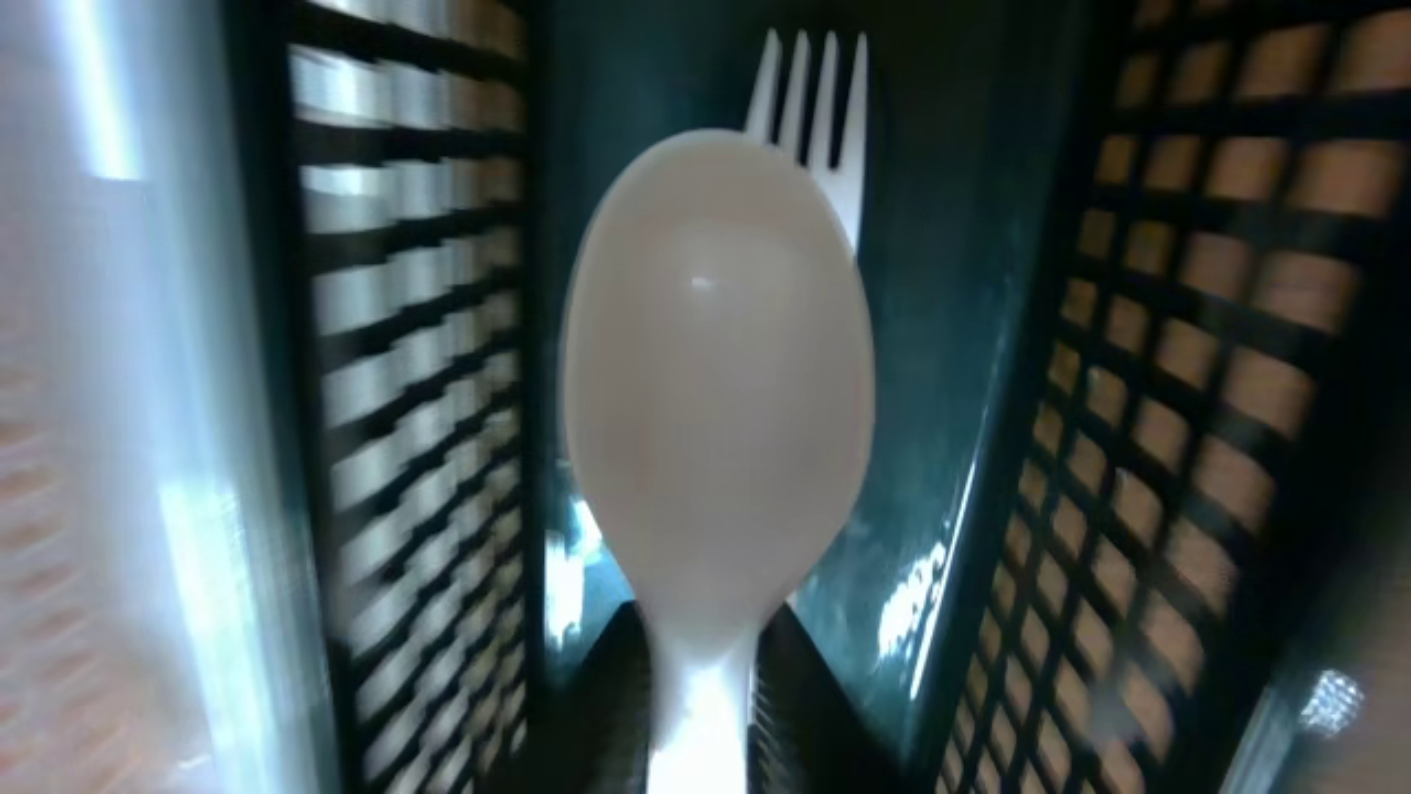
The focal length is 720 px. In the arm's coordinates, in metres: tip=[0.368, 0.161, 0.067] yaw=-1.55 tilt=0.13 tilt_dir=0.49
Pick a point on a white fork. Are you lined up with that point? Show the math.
White fork: at (841, 179)
Going straight down, the gripper lands at: (698, 644)
Error right in the image ≈ 0.022 m
Error up in the image ≈ 0.060 m
Image right, in the arm's axes = (cos(yaw), sin(yaw)) = (cos(-1.55), sin(-1.55)) = (0.021, -1.000)
Image up, in the arm's axes = (-sin(yaw), cos(yaw)) = (1.000, 0.021)
Move = error right × image right + error up × image up = 0.022 × (0.021, -1.000) + 0.060 × (1.000, 0.021) = (0.060, -0.021) m
Goal = tip + move = (0.368, 0.161) + (0.060, -0.021) = (0.428, 0.140) m
Length of the move = √(0.060² + (-0.021)²) = 0.064 m
Lined up (within 0.02 m)? 0.064 ≥ 0.02, so no
